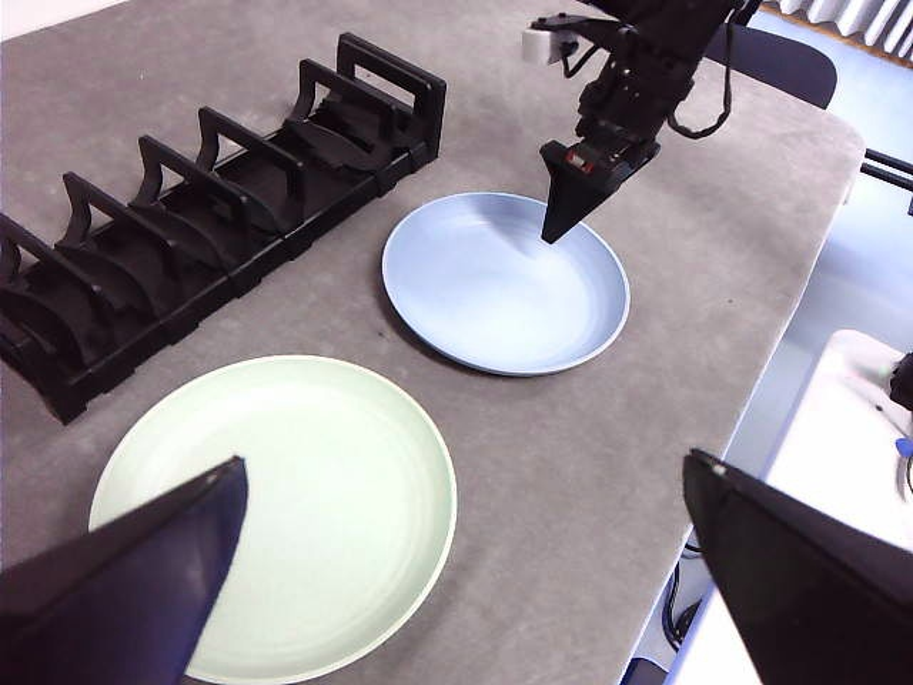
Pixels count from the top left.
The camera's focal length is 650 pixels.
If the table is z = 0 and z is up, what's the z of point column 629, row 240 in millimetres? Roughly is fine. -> Approximately 0 millimeters
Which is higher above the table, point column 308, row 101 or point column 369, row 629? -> Point column 308, row 101
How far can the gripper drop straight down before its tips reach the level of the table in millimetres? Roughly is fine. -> Approximately 267 millimeters
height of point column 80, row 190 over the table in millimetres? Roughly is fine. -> Approximately 69 millimeters
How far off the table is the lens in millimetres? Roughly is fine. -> Approximately 380 millimeters
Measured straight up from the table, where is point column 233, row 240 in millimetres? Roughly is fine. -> Approximately 36 millimeters
